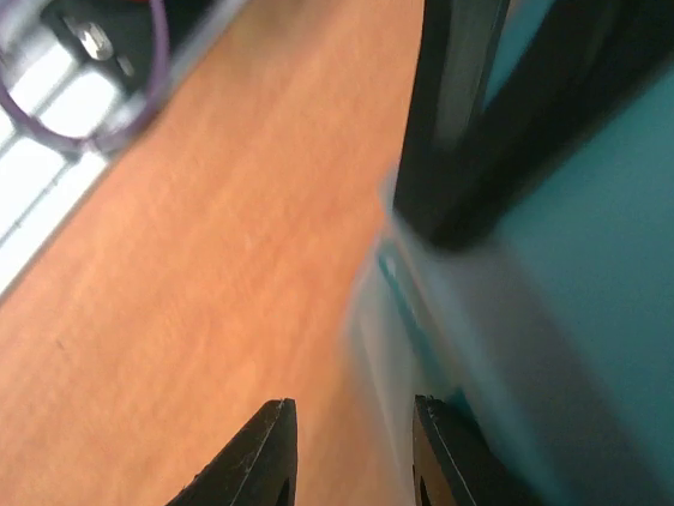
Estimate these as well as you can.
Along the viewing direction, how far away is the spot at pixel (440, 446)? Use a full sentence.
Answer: In camera coordinates, the spot at pixel (440, 446) has a depth of 0.072 m.
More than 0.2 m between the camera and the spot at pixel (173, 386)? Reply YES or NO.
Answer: YES
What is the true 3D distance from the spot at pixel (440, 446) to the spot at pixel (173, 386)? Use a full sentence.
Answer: Going straight from the spot at pixel (440, 446) to the spot at pixel (173, 386) covers 0.260 m.
